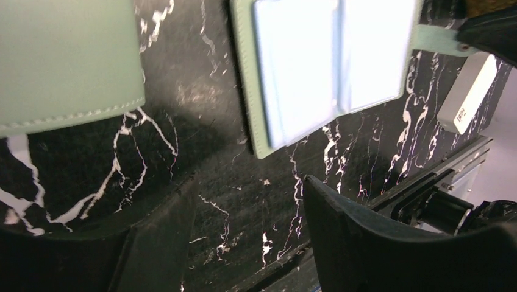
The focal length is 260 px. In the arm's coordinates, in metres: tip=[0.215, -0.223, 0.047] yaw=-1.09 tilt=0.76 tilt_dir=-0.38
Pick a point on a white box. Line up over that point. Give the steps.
White box: at (472, 83)
Where the gripper would land: (220, 158)
Offset right in the picture ≈ 0.368 m
Offset up in the picture ≈ 0.017 m
Picture right, in the arm's axes = (cos(yaw), sin(yaw)) = (cos(-1.09), sin(-1.09)) = (0.462, -0.887)
Picture up, in the arm's axes = (-sin(yaw), cos(yaw)) = (0.887, 0.462)
Move = offset right · picture right + offset up · picture up = 0.368 · (0.462, -0.887) + 0.017 · (0.887, 0.462) = (0.185, -0.319) m
New position = tip + move = (0.215, -0.223) + (0.185, -0.319) = (0.400, -0.542) m
Distance to move = √(0.185² + (-0.319)²) = 0.369 m
Lined up before moving (within 0.02 m)? 0.369 ≥ 0.02, so no
